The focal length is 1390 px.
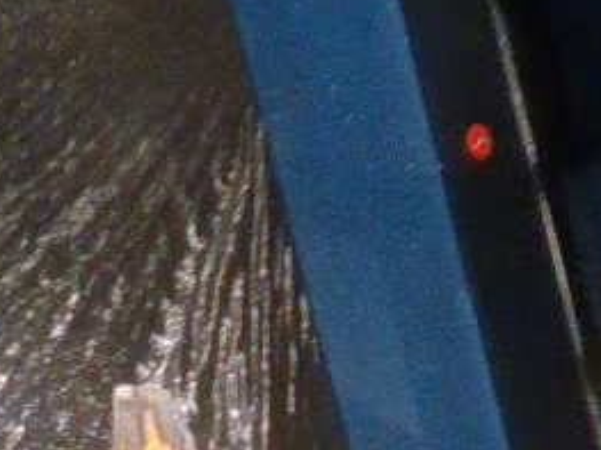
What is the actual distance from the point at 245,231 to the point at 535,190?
0.290 ft

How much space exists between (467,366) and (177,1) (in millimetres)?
143

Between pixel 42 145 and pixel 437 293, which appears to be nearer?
pixel 42 145

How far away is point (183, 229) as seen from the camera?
367 millimetres

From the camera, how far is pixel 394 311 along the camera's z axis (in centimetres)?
41.5

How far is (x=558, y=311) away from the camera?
410 mm

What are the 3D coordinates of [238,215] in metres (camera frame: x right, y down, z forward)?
(-0.017, -0.002, 0.375)

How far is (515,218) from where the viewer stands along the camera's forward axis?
0.41 meters

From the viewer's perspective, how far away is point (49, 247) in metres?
0.35

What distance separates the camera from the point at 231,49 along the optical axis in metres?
0.38

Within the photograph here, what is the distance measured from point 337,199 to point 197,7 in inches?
2.80

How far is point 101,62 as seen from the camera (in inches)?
14.20

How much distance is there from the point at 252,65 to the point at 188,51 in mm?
27

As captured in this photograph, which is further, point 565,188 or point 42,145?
point 565,188

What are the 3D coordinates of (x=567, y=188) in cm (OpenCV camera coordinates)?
(8.1, -1.1, 43.5)

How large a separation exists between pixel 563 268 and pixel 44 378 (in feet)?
0.51

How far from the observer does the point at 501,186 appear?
41.4 cm

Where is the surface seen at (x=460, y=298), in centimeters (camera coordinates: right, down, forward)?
(4.8, 2.2, 42.7)

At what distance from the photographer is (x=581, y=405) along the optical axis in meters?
0.41

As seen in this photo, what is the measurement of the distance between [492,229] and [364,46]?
0.216 ft
